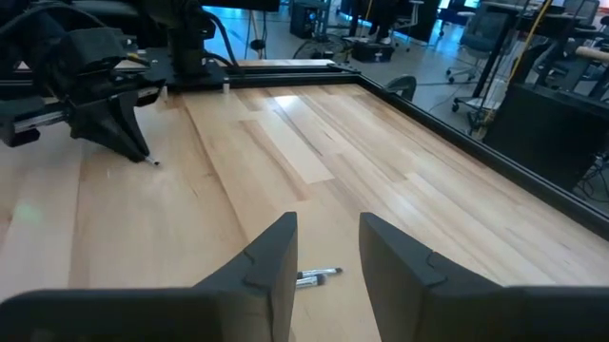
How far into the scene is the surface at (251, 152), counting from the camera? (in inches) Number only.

16.0

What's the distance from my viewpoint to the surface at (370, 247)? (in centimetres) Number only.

9.2

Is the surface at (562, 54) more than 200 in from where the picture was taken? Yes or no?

no

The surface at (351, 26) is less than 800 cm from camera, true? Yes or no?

yes

